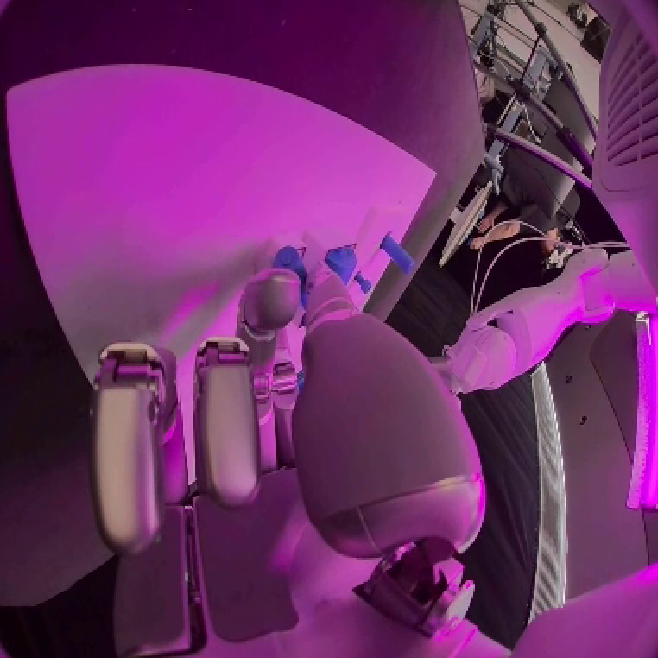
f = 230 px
The range from the camera to point (349, 194) is 160 mm.
Point (228, 327) has a depth from the camera of 143 mm.
The camera is separated from point (451, 204) by 515 mm.
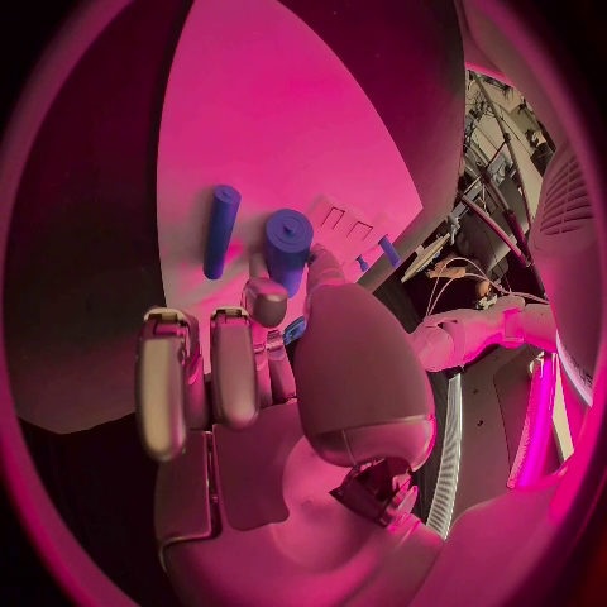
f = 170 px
The range from the camera to point (388, 168) is 132 mm.
Point (282, 205) has a depth from the camera of 108 mm.
The camera is separated from point (176, 304) by 114 mm.
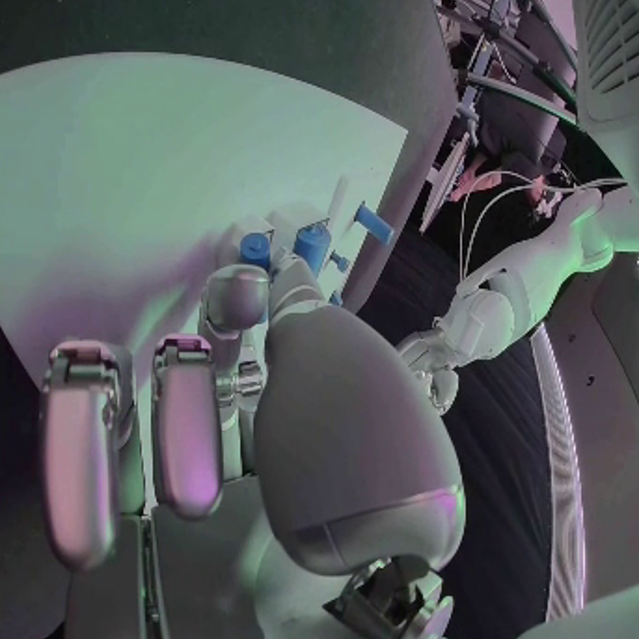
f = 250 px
The range from the camera to point (375, 161) is 244 mm.
Point (336, 122) has a depth from the camera of 151 mm.
The camera is separated from point (164, 295) by 102 mm.
